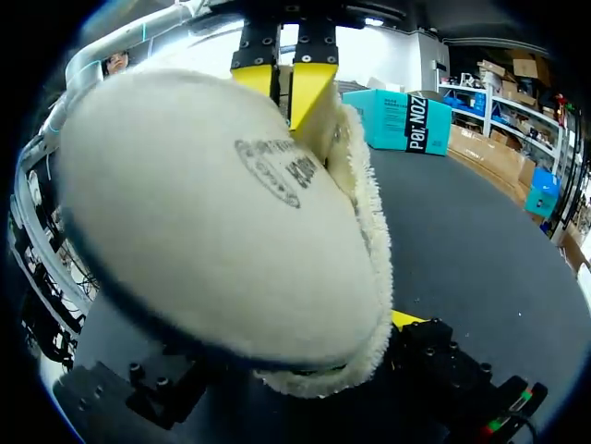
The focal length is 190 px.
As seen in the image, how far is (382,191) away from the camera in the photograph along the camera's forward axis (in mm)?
236

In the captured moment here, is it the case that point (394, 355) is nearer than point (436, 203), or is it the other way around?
point (394, 355)

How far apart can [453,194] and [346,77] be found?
3.24 meters

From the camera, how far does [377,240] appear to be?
0.259 ft

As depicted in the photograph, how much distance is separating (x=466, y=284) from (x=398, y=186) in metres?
0.17

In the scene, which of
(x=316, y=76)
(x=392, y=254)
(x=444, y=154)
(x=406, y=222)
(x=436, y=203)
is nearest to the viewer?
(x=316, y=76)

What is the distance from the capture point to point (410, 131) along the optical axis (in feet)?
1.19

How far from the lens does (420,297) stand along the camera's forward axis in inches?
4.50

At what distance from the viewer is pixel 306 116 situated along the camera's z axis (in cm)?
7.4

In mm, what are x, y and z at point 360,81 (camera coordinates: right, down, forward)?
(854, -2498, 2338)

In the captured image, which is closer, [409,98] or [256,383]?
[256,383]

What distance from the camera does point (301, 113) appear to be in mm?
72

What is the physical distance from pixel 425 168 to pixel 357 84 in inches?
123.29

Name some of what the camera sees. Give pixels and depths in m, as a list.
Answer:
- teal shoebox [407,120]: 0.344 m

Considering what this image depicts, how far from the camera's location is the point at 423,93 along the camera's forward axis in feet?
5.54

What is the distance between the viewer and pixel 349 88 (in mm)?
2346

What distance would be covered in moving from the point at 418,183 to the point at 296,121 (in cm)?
25.3

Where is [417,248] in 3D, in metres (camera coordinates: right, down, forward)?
(0.096, 0.011, 0.151)
